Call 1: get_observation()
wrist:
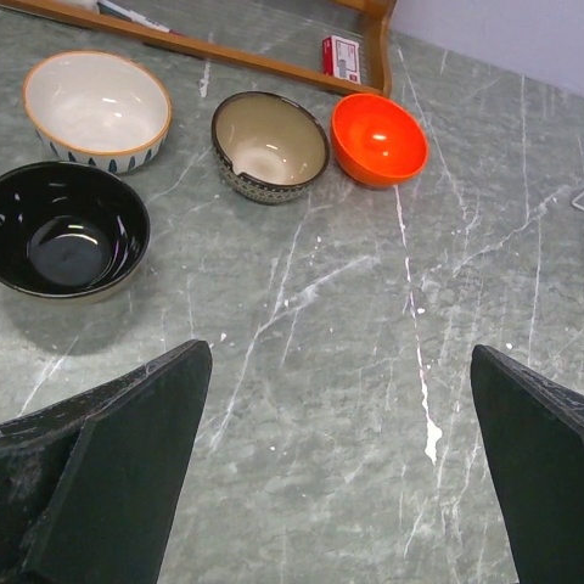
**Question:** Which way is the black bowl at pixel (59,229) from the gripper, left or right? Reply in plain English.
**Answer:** Should be left.

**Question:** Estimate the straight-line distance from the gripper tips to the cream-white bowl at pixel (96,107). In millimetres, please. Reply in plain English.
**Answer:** The fingertips are 406mm from the cream-white bowl at pixel (96,107).

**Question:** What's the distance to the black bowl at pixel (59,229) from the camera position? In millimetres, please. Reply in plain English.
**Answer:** Looks like 370mm.

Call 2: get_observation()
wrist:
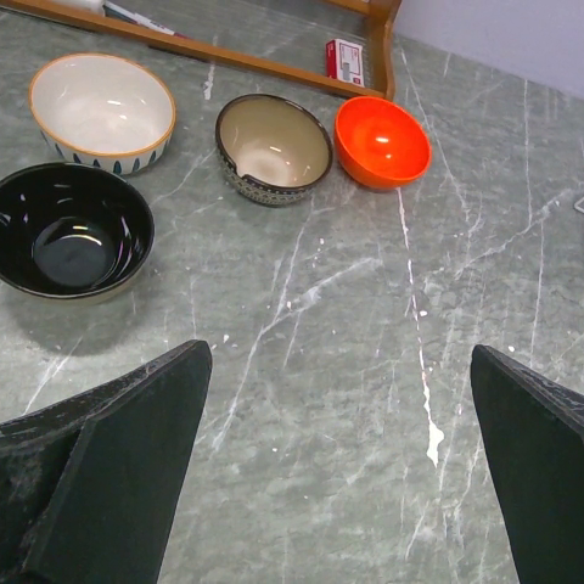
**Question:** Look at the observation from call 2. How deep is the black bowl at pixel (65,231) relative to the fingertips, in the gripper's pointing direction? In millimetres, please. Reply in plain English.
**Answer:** Looks like 195mm.

